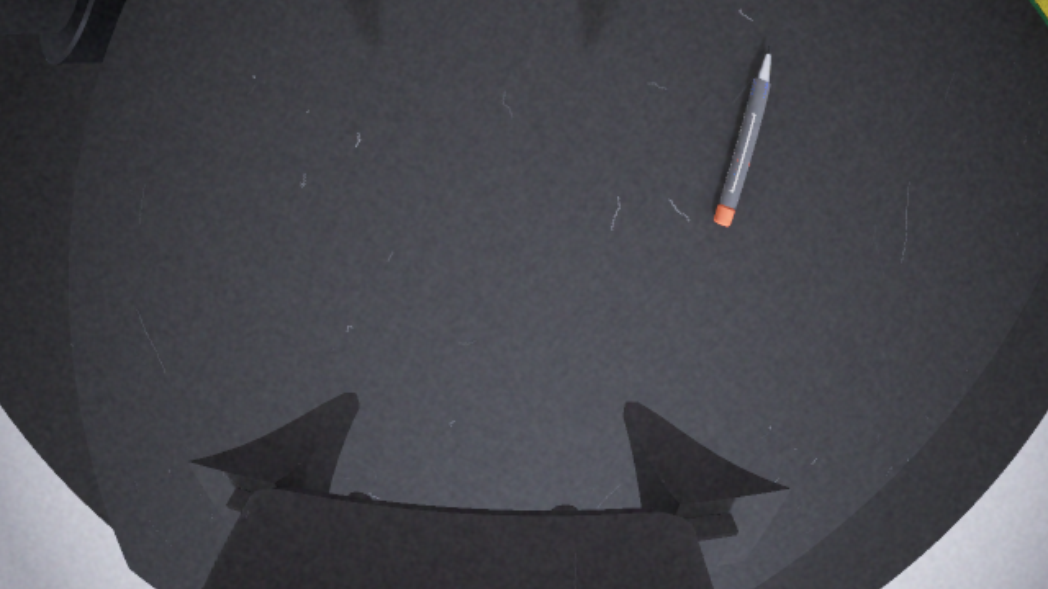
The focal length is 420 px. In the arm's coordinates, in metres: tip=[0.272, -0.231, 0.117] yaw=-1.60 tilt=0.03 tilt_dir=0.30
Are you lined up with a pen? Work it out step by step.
Pen: pixel (745, 143)
Where the gripper would land: (505, 298)
Error right in the image ≈ 0.101 m
Error up in the image ≈ 0.080 m
Image right, in the arm's axes = (cos(yaw), sin(yaw)) = (cos(-1.60), sin(-1.60)) = (-0.029, -1.000)
Image up, in the arm's axes = (-sin(yaw), cos(yaw)) = (1.000, -0.029)
Move = error right × image right + error up × image up = 0.101 × (-0.029, -1.000) + 0.080 × (1.000, -0.029) = (0.077, -0.103) m
Goal = tip + move = (0.272, -0.231) + (0.077, -0.103) = (0.349, -0.334) m
Length of the move = √(0.077² + (-0.103)²) = 0.129 m
Lined up (within 0.02 m)? 0.129 ≥ 0.02, so no
